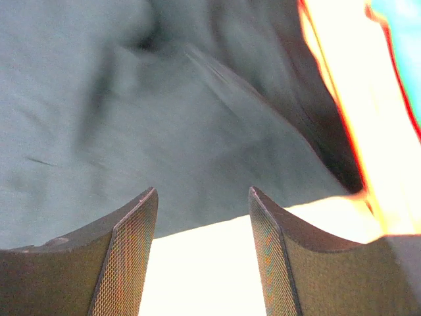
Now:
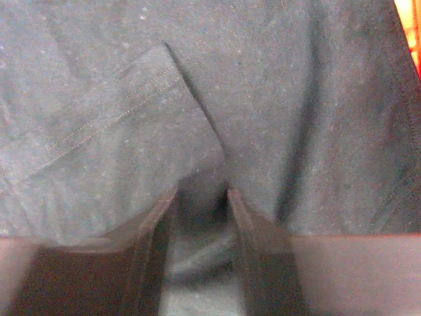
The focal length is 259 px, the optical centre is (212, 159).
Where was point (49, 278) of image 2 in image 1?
on the gripper
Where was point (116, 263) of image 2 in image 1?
on the gripper
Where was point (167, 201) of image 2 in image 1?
on the gripper
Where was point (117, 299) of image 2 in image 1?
on the gripper
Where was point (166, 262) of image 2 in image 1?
on the gripper
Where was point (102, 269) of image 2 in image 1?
on the gripper
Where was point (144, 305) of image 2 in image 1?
on the gripper
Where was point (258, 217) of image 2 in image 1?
on the gripper
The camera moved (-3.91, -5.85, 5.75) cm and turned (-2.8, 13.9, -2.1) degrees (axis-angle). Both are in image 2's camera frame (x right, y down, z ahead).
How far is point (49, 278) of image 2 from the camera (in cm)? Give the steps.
In image 1: it moves with the camera, so can't triangulate
Depth ~ 4.4 cm
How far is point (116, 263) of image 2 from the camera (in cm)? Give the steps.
In image 1: it moves with the camera, so can't triangulate
Depth ~ 6.4 cm
